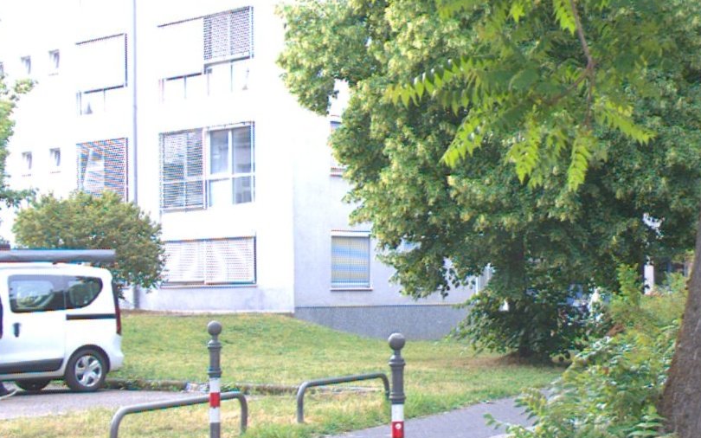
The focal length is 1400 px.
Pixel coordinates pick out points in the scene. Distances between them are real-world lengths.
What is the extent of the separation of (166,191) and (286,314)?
6732mm

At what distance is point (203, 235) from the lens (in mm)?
41261

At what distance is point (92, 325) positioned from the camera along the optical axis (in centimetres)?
2033

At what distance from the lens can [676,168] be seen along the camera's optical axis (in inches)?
879

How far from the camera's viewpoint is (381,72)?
975 inches

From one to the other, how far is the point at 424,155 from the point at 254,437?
10.8 m

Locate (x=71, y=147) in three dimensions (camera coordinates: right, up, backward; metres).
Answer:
(-8.93, 2.16, -46.45)

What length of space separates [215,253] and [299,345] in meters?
9.81

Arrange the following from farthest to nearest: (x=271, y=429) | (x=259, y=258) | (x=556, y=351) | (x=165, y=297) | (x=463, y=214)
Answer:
(x=165, y=297), (x=259, y=258), (x=556, y=351), (x=463, y=214), (x=271, y=429)

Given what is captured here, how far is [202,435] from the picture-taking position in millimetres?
12397

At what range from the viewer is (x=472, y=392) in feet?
56.4

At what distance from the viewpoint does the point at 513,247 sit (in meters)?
22.3

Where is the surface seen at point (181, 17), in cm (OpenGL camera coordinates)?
(-494, 563, -4221)

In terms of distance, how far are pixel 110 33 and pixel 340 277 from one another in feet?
37.1

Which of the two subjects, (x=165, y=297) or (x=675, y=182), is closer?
(x=675, y=182)

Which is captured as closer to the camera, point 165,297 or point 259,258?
point 259,258

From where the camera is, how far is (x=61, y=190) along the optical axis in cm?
4684

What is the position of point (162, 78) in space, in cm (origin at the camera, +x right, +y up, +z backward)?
(-559, 401, -4295)

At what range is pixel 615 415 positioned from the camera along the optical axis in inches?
281

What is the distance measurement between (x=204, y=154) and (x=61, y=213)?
496cm

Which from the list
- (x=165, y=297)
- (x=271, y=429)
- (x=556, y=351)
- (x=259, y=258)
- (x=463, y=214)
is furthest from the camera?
(x=165, y=297)

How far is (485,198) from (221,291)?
789 inches

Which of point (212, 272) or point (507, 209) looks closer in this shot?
point (507, 209)
